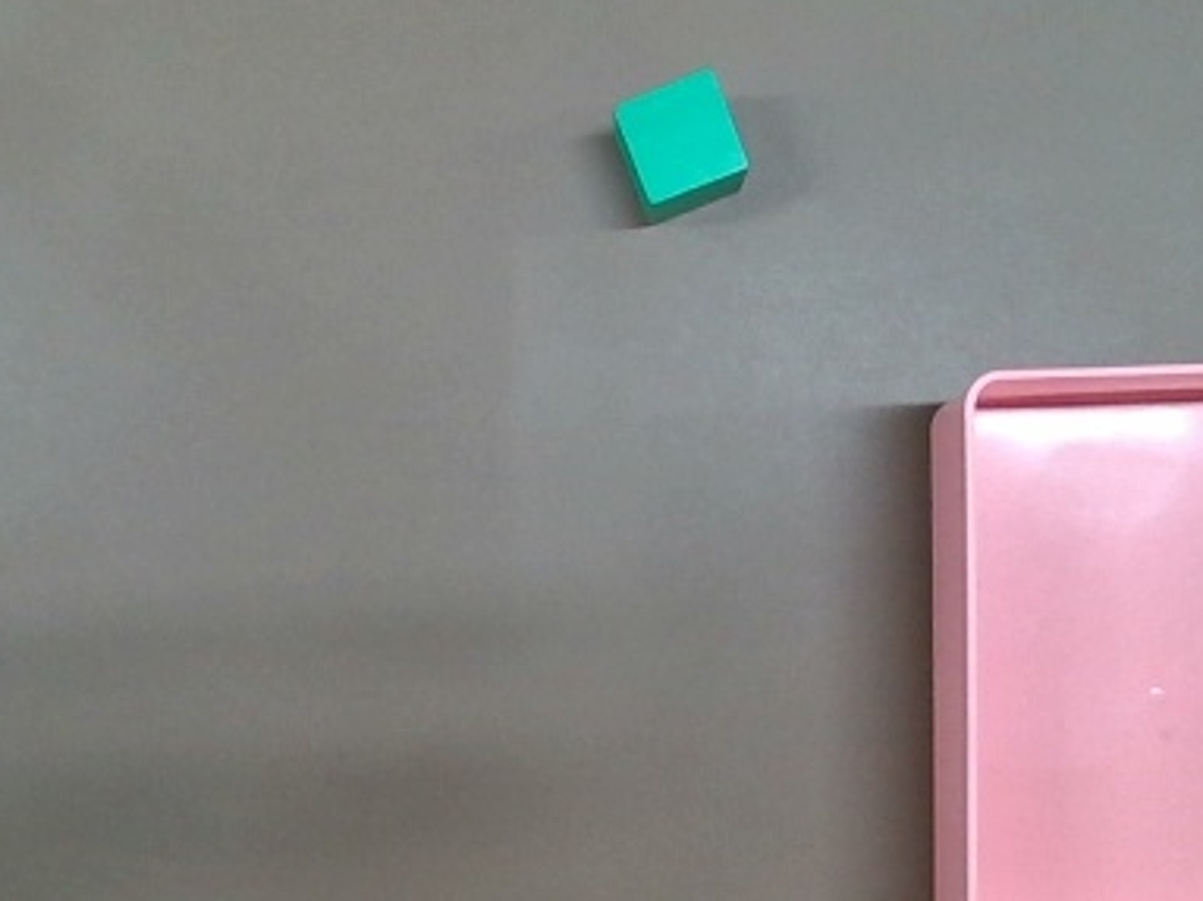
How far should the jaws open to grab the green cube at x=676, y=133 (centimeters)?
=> 5.1
